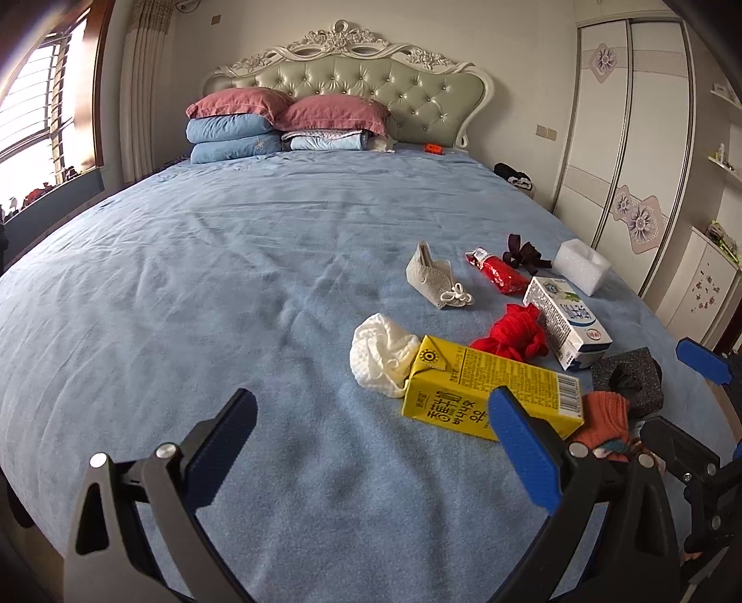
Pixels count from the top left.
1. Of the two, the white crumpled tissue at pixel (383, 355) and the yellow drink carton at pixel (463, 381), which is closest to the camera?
The yellow drink carton
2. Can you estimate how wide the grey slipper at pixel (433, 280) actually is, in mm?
44 mm
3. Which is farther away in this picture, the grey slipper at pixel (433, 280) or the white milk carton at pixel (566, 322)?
The grey slipper
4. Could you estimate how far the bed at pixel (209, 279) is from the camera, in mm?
318 mm
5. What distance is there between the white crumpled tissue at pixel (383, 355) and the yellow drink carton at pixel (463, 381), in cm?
6.0 cm
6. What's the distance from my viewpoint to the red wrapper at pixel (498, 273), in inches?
13.0 in
